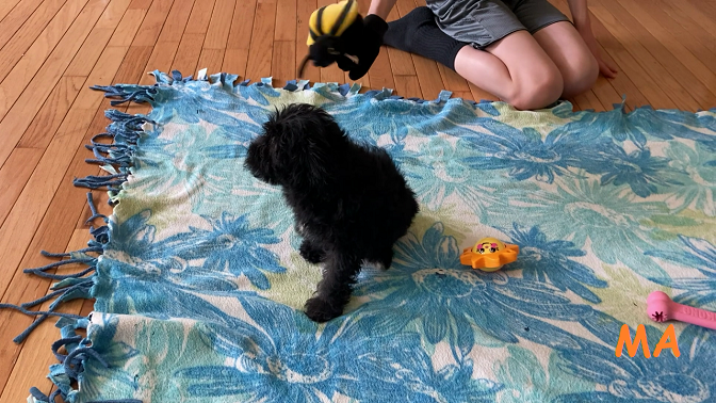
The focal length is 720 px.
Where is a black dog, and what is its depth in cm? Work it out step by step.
Pixel: (332, 197)
Endpoints: (290, 106), (350, 297)
Size in pixels = sqrt((350 - 290)^2 + (297 - 106)^2) = 200 px
Real size ≈ 28.0 cm
Depth = focal length * real size / size in pixels = 720 * 28.0 / 200 = 100.8 cm
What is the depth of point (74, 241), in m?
1.162
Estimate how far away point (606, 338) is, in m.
1.055
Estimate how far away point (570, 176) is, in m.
1.343
